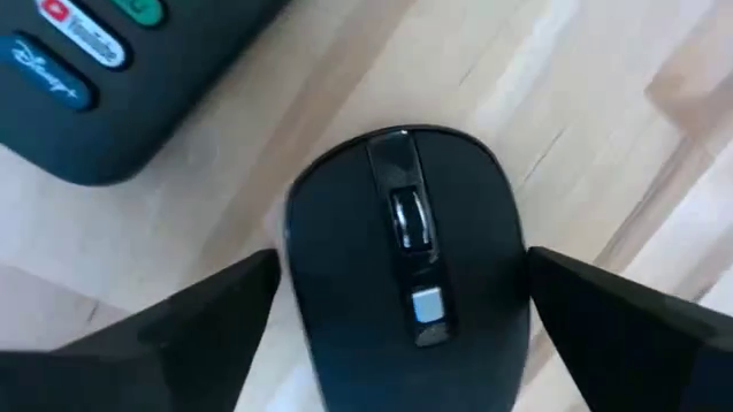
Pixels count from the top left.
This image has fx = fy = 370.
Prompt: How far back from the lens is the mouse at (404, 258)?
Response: The depth is 87 millimetres.

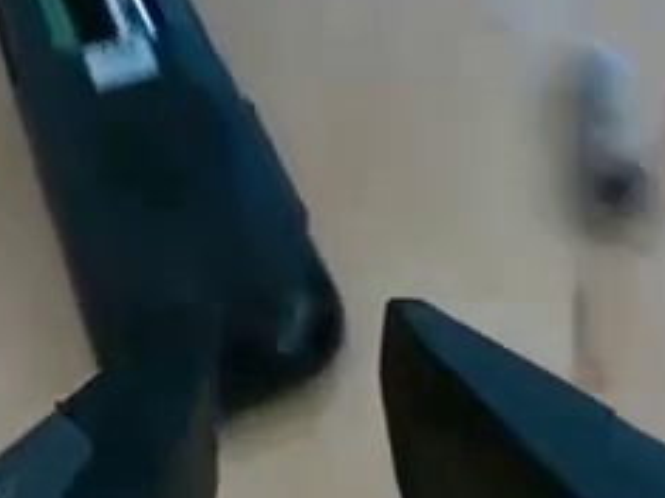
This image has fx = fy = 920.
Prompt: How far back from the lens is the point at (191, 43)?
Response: The depth is 180 millimetres.

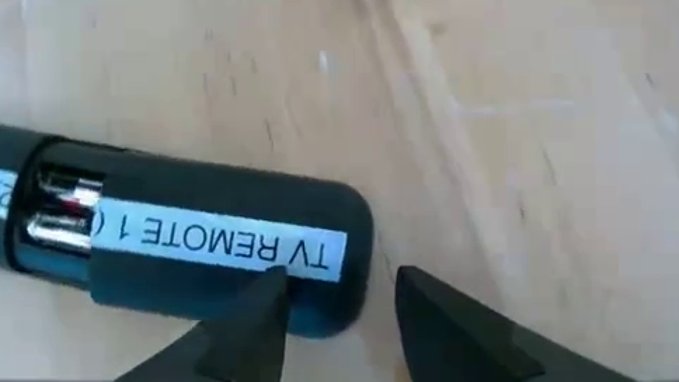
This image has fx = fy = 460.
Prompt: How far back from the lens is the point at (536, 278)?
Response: The depth is 115 millimetres.

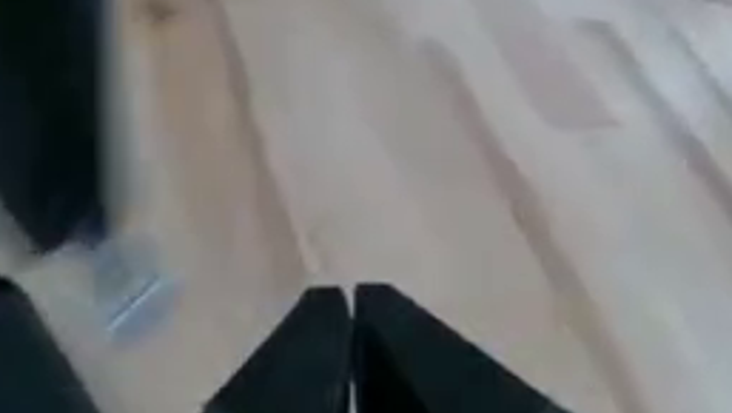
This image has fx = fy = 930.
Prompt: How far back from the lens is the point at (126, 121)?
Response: The depth is 321 millimetres.

